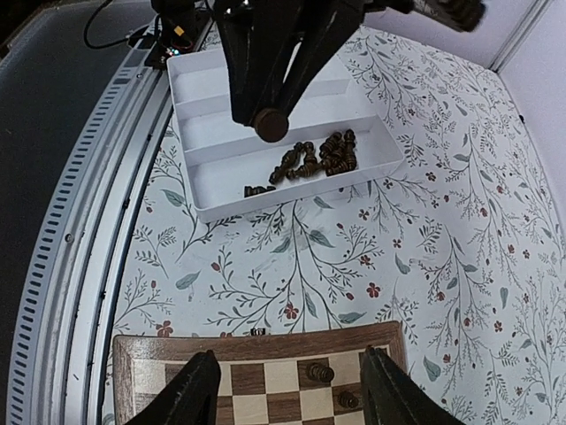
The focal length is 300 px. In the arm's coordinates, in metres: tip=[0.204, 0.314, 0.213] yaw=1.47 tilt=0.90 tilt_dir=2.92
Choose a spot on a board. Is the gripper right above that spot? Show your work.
Board: pixel (266, 385)
Going straight down, the gripper lands at: (258, 353)
Error right in the picture ≈ 0.008 m
Error up in the picture ≈ -0.030 m
Picture right, in the arm's axes = (cos(yaw), sin(yaw)) = (cos(1.47), sin(1.47)) = (0.101, 0.995)
Picture up, in the arm's axes = (-sin(yaw), cos(yaw)) = (-0.995, 0.101)
Move = error right · picture right + error up · picture up = 0.008 · (0.101, 0.995) + (-0.030) · (-0.995, 0.101) = (0.031, 0.005) m
New position = tip + move = (0.204, 0.314) + (0.031, 0.005) = (0.235, 0.319) m
Distance to move = √(0.031² + 0.005²) = 0.031 m
Lined up (within 0.02 m)? 0.031 ≥ 0.02, so no
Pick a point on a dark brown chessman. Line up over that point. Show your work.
Dark brown chessman: pixel (319, 372)
Going straight down, the gripper lands at: (258, 353)
Error right in the picture ≈ 0.057 m
Error up in the picture ≈ -0.019 m
Picture right, in the arm's axes = (cos(yaw), sin(yaw)) = (cos(1.47), sin(1.47)) = (0.101, 0.995)
Picture up, in the arm's axes = (-sin(yaw), cos(yaw)) = (-0.995, 0.101)
Move = error right · picture right + error up · picture up = 0.057 · (0.101, 0.995) + (-0.019) · (-0.995, 0.101) = (0.025, 0.055) m
New position = tip + move = (0.204, 0.314) + (0.025, 0.055) = (0.229, 0.369) m
Distance to move = √(0.025² + 0.055²) = 0.060 m
Lined up already (within 0.02 m)? 0.060 ≥ 0.02, so no
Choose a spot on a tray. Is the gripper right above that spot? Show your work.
Tray: pixel (226, 157)
Going straight down, the gripper lands at: (258, 353)
Error right in the picture ≈ -0.041 m
Error up in the picture ≈ 0.225 m
Picture right, in the arm's axes = (cos(yaw), sin(yaw)) = (cos(1.47), sin(1.47)) = (0.101, 0.995)
Picture up, in the arm's axes = (-sin(yaw), cos(yaw)) = (-0.995, 0.101)
Move = error right · picture right + error up · picture up = -0.041 · (0.101, 0.995) + 0.225 · (-0.995, 0.101) = (-0.228, -0.018) m
New position = tip + move = (0.204, 0.314) + (-0.228, -0.018) = (-0.024, 0.296) m
Distance to move = √((-0.228)² + (-0.018)²) = 0.229 m
Lined up (within 0.02 m)? 0.229 ≥ 0.02, so no
